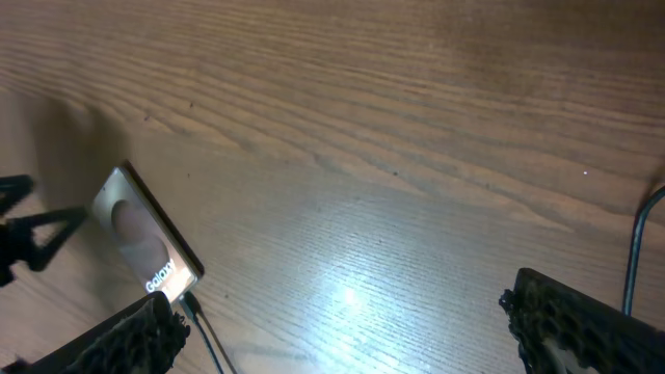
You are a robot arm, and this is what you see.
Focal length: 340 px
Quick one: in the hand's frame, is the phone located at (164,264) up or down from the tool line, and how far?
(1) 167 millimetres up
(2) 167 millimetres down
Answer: 2
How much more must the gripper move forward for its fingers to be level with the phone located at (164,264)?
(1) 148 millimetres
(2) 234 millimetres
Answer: 2
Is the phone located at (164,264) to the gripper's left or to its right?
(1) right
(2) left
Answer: 2
